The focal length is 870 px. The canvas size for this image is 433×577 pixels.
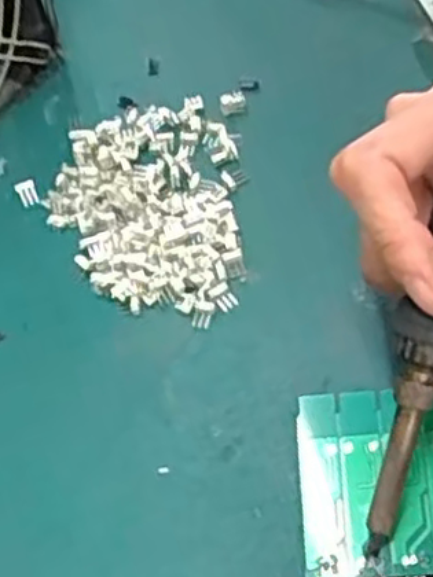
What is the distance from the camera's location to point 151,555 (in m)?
0.292

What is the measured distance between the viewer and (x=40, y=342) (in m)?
0.345

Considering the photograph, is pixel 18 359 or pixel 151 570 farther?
pixel 18 359

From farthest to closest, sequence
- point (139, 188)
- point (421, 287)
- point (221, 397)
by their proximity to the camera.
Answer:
point (139, 188), point (221, 397), point (421, 287)

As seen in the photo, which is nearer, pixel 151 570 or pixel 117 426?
pixel 151 570

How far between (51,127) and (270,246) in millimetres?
124

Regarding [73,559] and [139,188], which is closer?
[73,559]

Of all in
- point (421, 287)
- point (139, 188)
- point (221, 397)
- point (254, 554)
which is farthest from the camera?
point (139, 188)

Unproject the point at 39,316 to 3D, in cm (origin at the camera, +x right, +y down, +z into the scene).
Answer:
(-7.0, 1.2, 35.3)

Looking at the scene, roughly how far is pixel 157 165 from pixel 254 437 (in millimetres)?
134

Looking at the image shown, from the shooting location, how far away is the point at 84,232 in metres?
0.366

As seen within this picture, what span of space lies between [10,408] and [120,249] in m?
0.076

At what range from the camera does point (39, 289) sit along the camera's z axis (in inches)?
14.13

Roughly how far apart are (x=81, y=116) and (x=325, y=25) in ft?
0.407

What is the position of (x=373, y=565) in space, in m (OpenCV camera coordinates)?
(0.049, 0.088, 0.265)

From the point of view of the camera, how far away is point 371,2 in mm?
417

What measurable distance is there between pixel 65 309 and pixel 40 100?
11.8 cm

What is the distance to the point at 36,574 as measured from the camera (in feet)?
0.959

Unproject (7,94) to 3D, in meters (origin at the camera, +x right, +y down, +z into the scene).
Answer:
(-0.095, -0.088, 0.419)

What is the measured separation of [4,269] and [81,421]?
7.9cm

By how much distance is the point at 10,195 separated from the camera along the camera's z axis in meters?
0.385

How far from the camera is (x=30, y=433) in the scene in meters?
0.323

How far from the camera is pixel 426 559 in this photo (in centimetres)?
26.5
